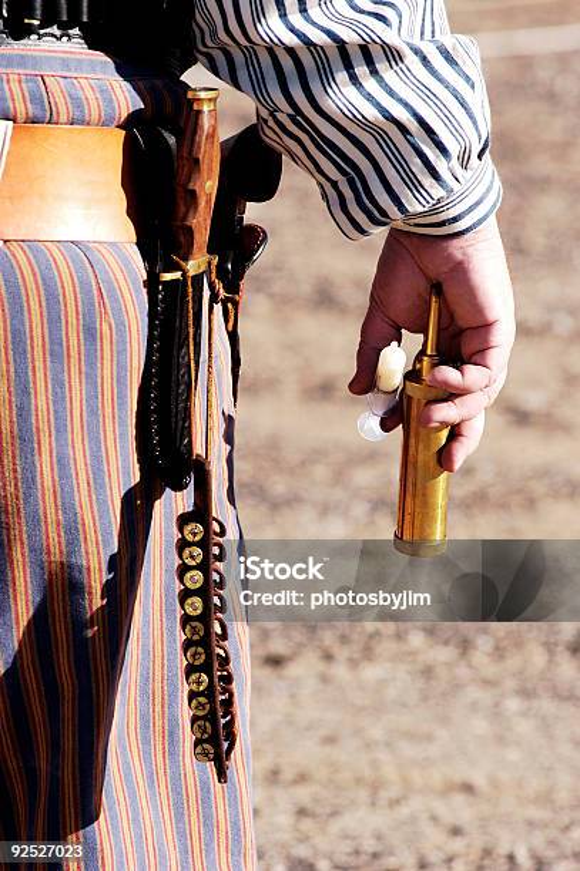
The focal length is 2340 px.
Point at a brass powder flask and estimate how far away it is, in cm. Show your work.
Position in the image: (422, 454)
Opposite edges: (419, 554), (433, 283)
Span in the image = √((433 − 419)² + (554 − 283)²) = 271 px
True span ≈ 15.3 cm
Distance = focal length × true span / span in the image = 2340 × 15.3 / 271 = 132.1 cm
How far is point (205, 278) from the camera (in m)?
1.21
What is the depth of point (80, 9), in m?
1.17
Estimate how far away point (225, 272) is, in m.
1.27
